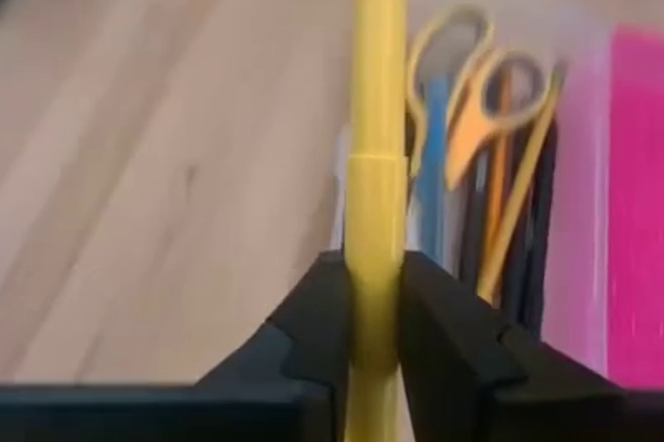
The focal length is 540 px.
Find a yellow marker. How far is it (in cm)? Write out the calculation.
Position in the image: (375, 215)
Edge pixels: (346, 196), (405, 196)
Apparent size = 405 - 346 = 59 px
True size ≈ 1.0 cm
Depth = focal length × true size / apparent size = 540 × 1.0 / 59 = 9.2 cm
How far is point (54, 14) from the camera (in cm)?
26.6
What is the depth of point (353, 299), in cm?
9.4
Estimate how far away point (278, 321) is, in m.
0.07
